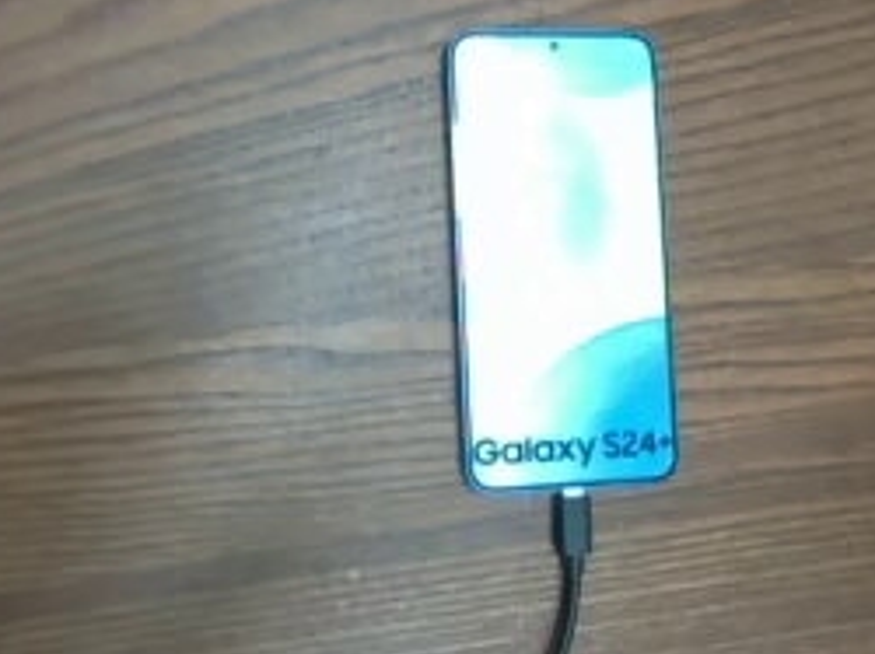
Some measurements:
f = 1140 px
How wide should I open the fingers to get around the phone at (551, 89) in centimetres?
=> 7.4
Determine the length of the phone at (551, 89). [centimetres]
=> 15.8
